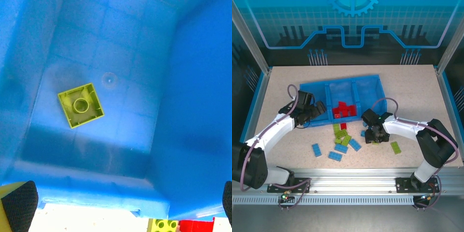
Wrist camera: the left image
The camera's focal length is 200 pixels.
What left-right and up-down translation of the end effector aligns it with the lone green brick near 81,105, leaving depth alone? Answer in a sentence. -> Correction is 4.6 cm to the left and 0.3 cm up.
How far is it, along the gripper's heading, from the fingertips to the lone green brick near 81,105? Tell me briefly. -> Looks like 9.9 cm.
